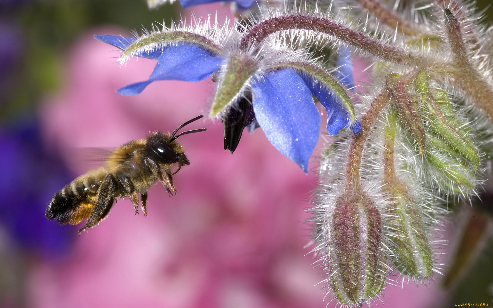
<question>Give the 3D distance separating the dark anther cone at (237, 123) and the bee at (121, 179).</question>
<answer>about 18 mm</answer>
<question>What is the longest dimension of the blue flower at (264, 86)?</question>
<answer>about 21 mm</answer>
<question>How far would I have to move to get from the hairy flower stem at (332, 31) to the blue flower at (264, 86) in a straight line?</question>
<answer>about 8 mm</answer>
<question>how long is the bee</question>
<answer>about 18 mm</answer>
